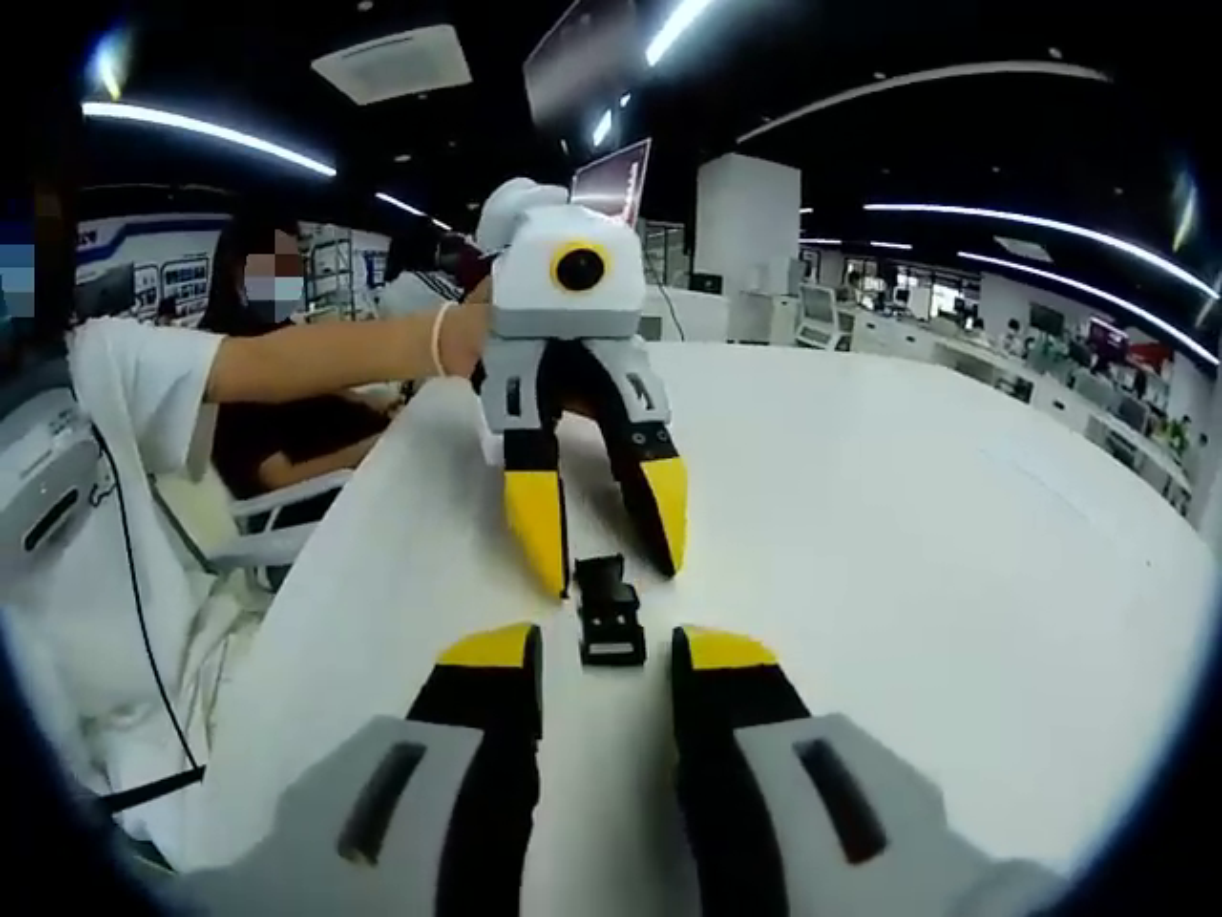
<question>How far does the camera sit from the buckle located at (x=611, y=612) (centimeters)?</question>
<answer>about 13.3 centimeters</answer>
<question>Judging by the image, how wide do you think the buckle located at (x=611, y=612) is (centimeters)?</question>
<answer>about 2.1 centimeters</answer>
